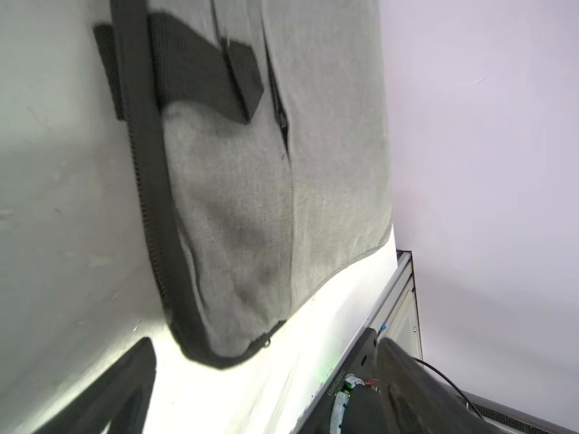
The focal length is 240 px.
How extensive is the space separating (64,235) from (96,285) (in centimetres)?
2.4

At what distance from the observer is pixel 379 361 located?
100mm

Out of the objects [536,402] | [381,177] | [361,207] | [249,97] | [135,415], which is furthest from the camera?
[536,402]

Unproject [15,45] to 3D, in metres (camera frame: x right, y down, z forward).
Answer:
(-0.106, -0.062, 0.084)

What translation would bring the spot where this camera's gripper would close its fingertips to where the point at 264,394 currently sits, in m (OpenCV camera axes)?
(-0.013, 0.077, 0.090)

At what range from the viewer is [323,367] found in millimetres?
250

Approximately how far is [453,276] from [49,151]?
54.6 cm

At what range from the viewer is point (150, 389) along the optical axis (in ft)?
0.28

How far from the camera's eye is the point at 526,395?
0.46 m

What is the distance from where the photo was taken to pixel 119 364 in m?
0.07

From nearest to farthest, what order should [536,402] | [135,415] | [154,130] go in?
[135,415]
[154,130]
[536,402]

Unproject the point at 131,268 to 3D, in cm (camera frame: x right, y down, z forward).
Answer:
(-7.9, 2.4, 11.5)

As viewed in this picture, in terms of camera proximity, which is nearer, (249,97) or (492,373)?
(249,97)

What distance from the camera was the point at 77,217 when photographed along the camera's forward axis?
0.10 meters

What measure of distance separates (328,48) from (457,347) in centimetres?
55.4

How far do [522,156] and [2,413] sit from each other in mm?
527

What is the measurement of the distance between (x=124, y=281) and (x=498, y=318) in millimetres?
557

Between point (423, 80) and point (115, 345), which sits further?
point (423, 80)

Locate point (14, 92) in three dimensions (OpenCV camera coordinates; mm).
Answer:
(-106, -45, 84)

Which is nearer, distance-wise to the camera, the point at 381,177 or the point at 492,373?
the point at 381,177

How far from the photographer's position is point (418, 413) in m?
0.08

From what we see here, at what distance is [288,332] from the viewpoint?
0.684 ft

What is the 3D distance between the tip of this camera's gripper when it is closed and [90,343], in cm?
8.2

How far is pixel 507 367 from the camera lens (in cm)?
45.9

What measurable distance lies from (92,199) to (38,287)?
0.04m

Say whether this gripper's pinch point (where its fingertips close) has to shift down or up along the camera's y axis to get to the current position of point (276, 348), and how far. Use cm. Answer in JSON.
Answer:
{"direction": "down", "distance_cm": 4.9}

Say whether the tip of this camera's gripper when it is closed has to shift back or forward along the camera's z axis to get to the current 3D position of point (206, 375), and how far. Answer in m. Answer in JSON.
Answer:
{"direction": "forward", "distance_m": 0.051}
